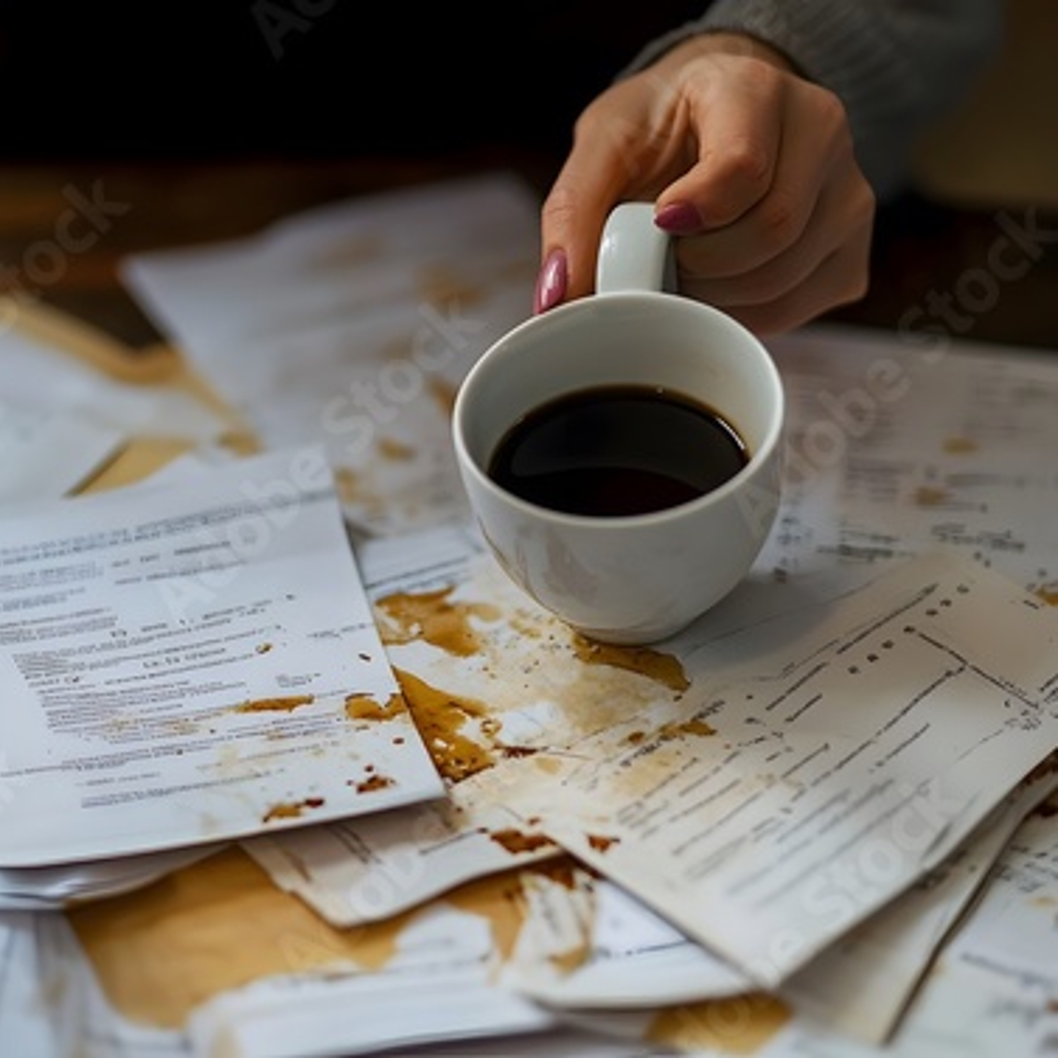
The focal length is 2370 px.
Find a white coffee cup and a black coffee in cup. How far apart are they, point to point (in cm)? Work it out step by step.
White coffee cup: at (655, 355), depth: about 64.6 cm
Black coffee in cup: at (618, 453), depth: about 64.4 cm
Difference across the image: about 2.9 cm
Depth difference = 64.6 - 64.4 = 0.2 cm
Total distance = sqrt(difference across the image^2 + depth difference^2) = sqrt(2.9^2 + 0.2^2) = 2.9 cm
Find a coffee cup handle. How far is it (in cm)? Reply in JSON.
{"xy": [635, 251], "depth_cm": 63.9}
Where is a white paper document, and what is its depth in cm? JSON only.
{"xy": [152, 663], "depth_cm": 65.8}
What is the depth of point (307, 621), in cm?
66.9
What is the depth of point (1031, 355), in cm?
75.6
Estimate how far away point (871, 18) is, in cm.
73.3
